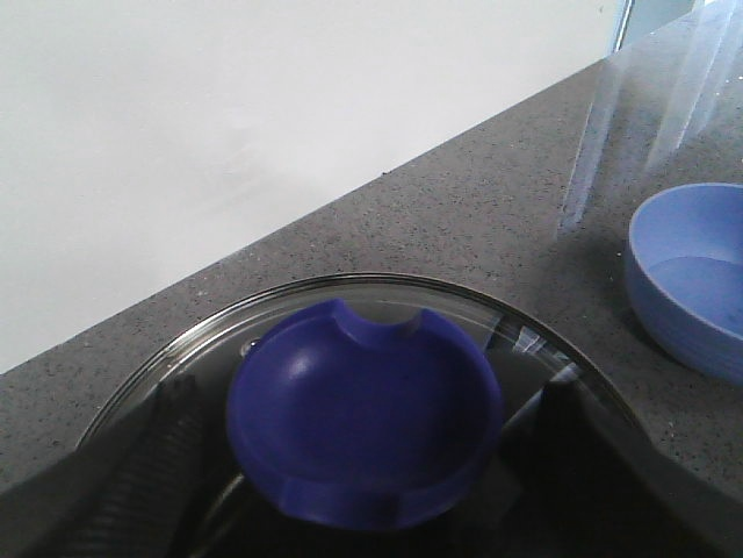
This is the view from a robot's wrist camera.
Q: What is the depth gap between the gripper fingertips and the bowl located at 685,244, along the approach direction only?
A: 29.2 centimetres
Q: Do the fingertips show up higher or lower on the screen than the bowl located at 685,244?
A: lower
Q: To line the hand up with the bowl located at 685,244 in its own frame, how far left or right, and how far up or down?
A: 23.0 centimetres to the right, 6.6 centimetres down
